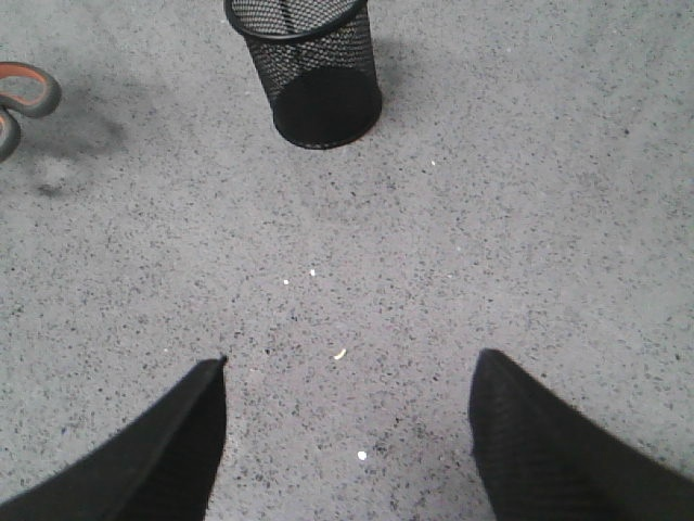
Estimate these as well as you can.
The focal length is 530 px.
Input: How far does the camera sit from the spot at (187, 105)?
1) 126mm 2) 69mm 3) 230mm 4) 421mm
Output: 4
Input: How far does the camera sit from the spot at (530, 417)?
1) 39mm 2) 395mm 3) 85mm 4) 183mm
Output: 3
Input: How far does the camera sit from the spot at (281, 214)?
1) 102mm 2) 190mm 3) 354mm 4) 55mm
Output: 3
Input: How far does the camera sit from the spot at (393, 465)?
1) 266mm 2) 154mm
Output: 1
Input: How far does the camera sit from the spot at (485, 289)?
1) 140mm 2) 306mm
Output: 2
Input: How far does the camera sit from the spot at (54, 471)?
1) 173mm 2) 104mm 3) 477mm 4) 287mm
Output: 4
